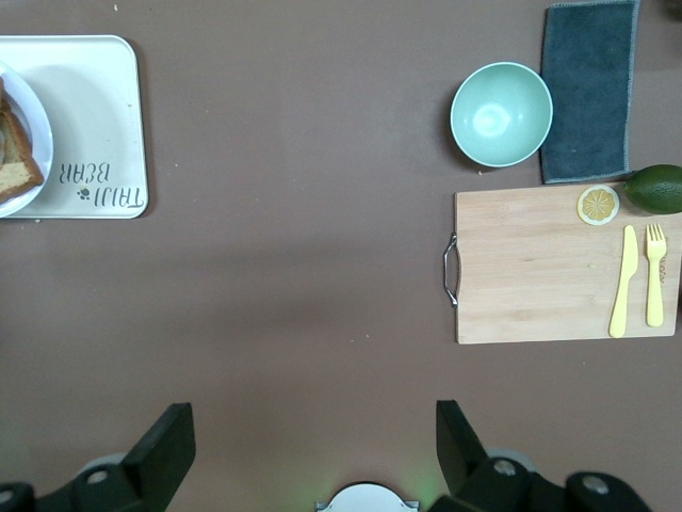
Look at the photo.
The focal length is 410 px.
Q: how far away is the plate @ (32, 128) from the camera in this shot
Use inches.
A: Approximately 23.1 inches.
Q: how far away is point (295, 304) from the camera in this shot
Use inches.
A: Approximately 25.9 inches.
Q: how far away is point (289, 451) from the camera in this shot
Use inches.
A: Approximately 27.8 inches.
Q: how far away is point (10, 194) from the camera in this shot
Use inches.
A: Approximately 23.6 inches.
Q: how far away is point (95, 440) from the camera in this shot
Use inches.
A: Approximately 28.5 inches.
